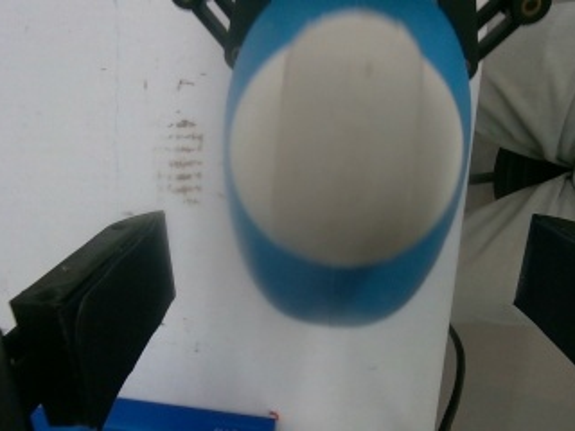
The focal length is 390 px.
**How far away does the point at (65,282) sit from the point where this was shot (centimetres)? Number only.**
7.8

**From the camera, how far is the point at (56,49) (centimetres)? Number only.**
34.1

**Need depth of the point at (297,374) from the camera. Report lengths in centimetres. Number only.**
35.2

**What's the spatial distance between the point at (401,378) and the point at (216,175) (centimetres)? Number only.**
24.2

